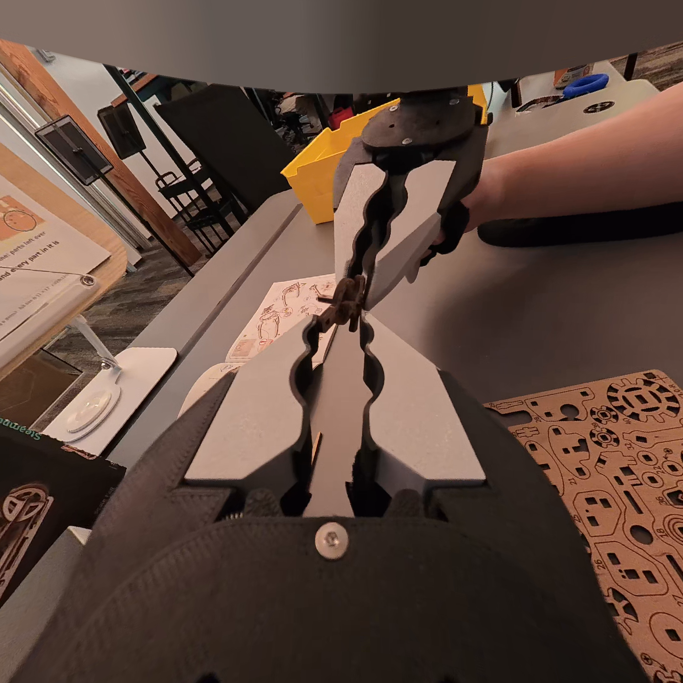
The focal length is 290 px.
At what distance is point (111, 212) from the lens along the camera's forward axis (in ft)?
12.020

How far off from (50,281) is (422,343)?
0.377 metres

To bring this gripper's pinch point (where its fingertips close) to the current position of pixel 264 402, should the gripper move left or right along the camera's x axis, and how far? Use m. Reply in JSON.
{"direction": "left", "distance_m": 0.022}

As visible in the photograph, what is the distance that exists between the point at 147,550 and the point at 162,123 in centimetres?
551.2

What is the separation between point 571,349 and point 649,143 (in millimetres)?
165

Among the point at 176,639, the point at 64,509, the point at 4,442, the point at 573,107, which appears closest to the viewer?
the point at 176,639

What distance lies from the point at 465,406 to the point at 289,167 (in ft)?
1.724

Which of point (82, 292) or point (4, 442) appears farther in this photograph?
point (82, 292)

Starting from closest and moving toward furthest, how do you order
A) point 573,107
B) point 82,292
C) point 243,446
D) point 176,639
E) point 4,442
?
point 176,639 < point 243,446 < point 4,442 < point 82,292 < point 573,107

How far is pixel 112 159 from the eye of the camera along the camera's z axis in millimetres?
2291

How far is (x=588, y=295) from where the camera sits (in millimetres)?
233

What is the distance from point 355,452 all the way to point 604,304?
0.733 feet

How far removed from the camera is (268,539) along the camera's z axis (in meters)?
0.050

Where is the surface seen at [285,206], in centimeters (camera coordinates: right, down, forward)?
(-13.5, -32.4, 68.8)

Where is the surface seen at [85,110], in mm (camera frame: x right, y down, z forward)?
(-3282, -2967, 3675)

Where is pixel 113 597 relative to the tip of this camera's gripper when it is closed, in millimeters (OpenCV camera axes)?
(-34, 54, -109)

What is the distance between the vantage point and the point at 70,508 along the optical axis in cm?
24.7

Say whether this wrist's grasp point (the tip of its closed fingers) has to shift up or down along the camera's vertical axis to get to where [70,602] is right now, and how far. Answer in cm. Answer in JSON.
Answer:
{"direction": "down", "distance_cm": 5.7}

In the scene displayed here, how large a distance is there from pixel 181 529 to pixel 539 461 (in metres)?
0.190

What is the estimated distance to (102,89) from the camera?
382.2 cm

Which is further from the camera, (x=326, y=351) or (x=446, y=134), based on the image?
(x=326, y=351)

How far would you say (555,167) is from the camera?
23.7 cm

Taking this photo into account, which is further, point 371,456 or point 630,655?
point 371,456

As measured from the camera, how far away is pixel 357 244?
167 mm

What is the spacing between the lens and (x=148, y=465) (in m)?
0.067

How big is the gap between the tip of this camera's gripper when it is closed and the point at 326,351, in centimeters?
15.0

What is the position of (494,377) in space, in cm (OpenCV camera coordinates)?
(11.6, 2.7, 21.6)
